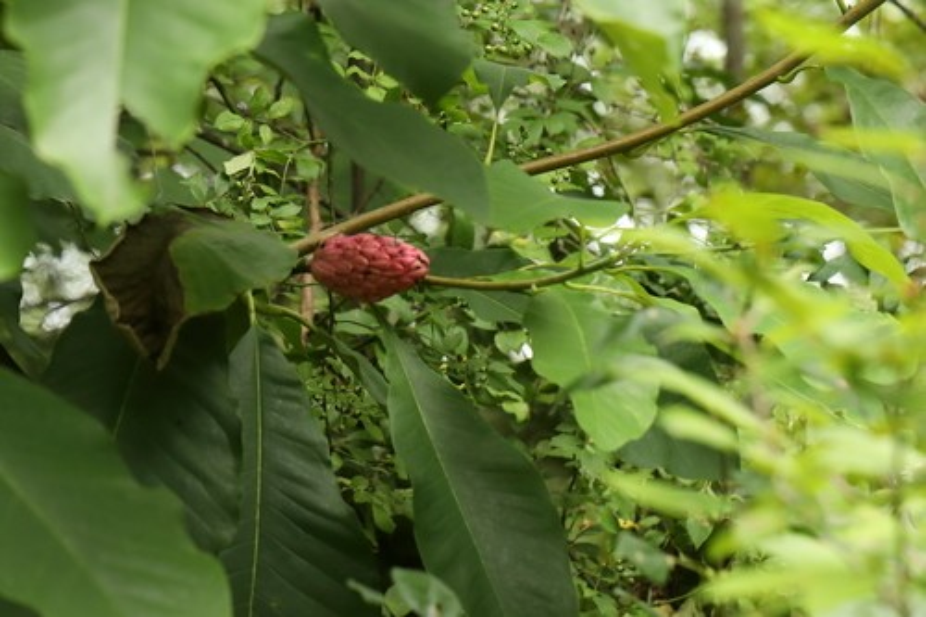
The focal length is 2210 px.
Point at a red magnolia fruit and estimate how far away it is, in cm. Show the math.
Pixel: (367, 265)
Edges: (312, 265), (426, 267)
Size in pixels = √((426 − 312)² + (267 − 265)²) = 114 px
Actual size ≈ 8.8 cm
Depth = focal length × actual size ÷ size in pixels = 2210 × 8.8 ÷ 114 = 170.6 cm
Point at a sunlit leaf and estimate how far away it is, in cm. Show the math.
Pixel: (380, 123)
Edges: (265, 37), (486, 210)
Size in pixels = √((486 − 265)² + (210 − 37)²) = 281 px
Actual size ≈ 18.7 cm
Depth = focal length × actual size ÷ size in pixels = 2210 × 18.7 ÷ 281 = 147.1 cm
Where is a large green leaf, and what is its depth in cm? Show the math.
Pixel: (162, 412)
Edges: (80, 314), (236, 525)
Size in pixels = √((236 − 80)² + (525 − 314)²) = 262 px
Actual size ≈ 18.9 cm
Depth = focal length × actual size ÷ size in pixels = 2210 × 18.9 ÷ 262 = 159.4 cm
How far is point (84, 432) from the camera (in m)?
1.430
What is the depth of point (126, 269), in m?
1.544
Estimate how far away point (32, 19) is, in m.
1.191
